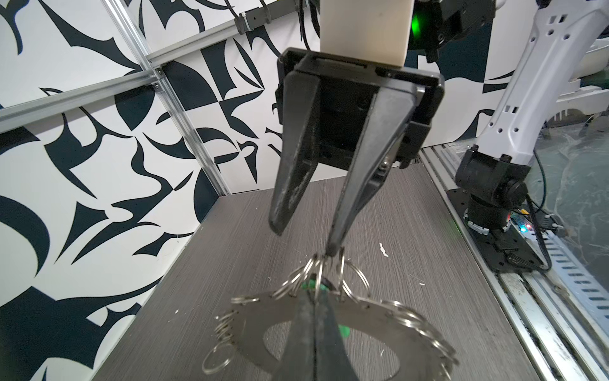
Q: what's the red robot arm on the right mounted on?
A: That arm is white, not red; it's on a black base.
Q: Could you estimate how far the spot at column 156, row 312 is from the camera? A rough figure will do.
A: 47cm, roughly.
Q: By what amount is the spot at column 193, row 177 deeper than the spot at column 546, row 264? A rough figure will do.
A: 41cm.
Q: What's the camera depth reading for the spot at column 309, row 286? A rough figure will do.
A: Its depth is about 9cm.
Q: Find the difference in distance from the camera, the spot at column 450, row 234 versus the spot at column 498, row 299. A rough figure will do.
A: Something like 10cm.
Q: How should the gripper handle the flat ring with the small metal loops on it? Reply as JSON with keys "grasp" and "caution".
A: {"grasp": "pinch the flat band of the ring between the fingertips", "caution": "lift slowly, the loose metal loops can swing or snag on the fingers"}
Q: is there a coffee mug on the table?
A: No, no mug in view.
